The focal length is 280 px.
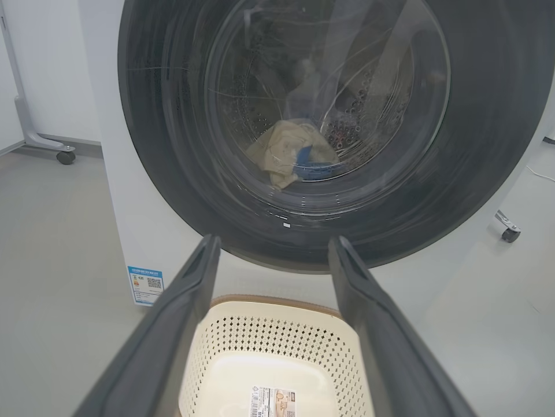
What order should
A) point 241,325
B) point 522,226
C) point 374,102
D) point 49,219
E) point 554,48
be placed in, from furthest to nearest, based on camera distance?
point 522,226
point 49,219
point 241,325
point 374,102
point 554,48

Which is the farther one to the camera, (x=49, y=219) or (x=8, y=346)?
(x=49, y=219)

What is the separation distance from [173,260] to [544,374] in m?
0.82

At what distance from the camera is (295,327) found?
0.51 m

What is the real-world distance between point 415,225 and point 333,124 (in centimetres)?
18.6

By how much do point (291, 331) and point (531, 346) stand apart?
0.60 metres

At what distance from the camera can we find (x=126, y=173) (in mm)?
405

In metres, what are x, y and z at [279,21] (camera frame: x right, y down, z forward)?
(0.003, -0.219, 0.322)

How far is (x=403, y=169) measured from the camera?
15.32 inches

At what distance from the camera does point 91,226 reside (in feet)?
2.58

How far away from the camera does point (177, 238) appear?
0.46m

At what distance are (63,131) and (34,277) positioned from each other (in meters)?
0.70

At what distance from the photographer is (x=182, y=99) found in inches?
13.41

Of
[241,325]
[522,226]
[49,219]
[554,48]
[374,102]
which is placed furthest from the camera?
[522,226]

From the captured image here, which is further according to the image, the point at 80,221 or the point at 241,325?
the point at 80,221

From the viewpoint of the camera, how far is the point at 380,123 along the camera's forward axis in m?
0.40

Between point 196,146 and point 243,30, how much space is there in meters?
0.15

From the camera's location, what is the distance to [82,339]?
526mm

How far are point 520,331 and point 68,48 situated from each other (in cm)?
155.7

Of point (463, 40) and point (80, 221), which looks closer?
point (463, 40)

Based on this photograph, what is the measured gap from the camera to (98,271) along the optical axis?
2.170 ft

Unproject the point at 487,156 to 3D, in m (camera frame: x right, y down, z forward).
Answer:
(0.249, -0.062, 0.331)

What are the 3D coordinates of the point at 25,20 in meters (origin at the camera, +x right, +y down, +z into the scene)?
(-0.824, -0.614, 0.846)
